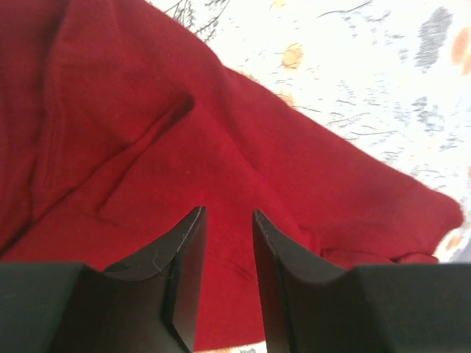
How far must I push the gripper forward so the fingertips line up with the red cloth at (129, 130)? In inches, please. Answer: 1.4 inches
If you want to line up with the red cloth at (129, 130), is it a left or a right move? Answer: Left
